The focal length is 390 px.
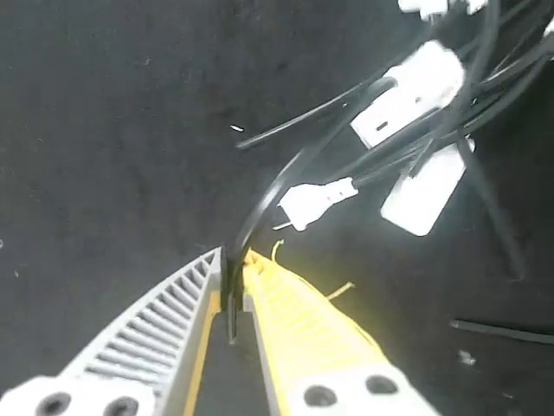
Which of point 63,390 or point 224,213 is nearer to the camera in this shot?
point 63,390

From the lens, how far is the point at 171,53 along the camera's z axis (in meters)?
0.219

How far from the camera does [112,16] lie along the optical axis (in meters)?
0.225

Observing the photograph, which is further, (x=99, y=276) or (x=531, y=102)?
(x=99, y=276)

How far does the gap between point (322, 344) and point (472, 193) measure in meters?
0.144

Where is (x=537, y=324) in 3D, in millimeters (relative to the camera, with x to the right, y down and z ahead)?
(137, 62, 199)

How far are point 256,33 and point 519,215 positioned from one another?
0.531 feet

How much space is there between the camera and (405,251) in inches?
8.15

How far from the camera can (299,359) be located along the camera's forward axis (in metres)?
0.087

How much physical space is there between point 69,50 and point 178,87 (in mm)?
72

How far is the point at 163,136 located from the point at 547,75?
19.8 cm

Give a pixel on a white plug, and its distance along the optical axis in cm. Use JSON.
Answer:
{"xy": [313, 204], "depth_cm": 19.6}

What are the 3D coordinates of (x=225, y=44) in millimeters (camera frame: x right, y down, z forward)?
(-22, -85, 212)

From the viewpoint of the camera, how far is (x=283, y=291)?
0.370 ft

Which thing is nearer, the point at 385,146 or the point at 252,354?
the point at 385,146

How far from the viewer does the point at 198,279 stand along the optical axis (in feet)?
0.366

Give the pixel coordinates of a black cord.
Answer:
[244, 229]

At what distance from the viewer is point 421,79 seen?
174 millimetres

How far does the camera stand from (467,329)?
0.675 feet
